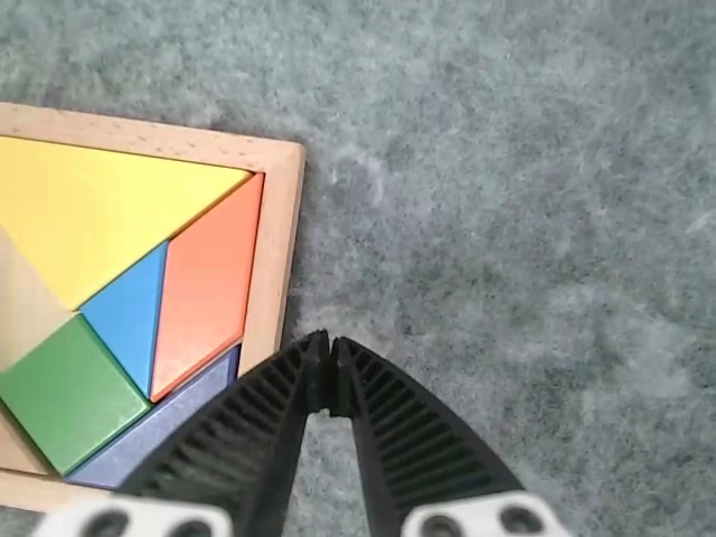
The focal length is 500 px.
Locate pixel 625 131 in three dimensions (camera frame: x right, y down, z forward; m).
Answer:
(0.077, -0.041, 0.152)

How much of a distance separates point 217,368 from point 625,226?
0.130 metres

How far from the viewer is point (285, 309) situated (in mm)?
157

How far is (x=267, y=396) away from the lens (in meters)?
0.108

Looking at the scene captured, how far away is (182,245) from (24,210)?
0.049 m

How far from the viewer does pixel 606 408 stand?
15.5 centimetres

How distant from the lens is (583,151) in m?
0.153

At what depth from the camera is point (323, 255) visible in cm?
15.7

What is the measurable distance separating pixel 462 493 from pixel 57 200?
13.8 cm

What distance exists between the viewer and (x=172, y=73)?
0.156 metres

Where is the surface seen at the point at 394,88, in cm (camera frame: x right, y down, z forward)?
(0.8, -5.5, 15.4)

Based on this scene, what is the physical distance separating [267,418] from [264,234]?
2.52 inches

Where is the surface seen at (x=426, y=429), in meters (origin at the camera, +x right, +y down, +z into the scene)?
(0.011, 0.031, 0.097)

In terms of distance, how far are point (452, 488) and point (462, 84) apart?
0.381ft

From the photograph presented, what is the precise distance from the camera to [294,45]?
0.154 metres

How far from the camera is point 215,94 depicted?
15.6cm

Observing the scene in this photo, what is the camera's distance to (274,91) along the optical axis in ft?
0.508

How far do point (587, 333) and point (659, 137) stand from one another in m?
0.063
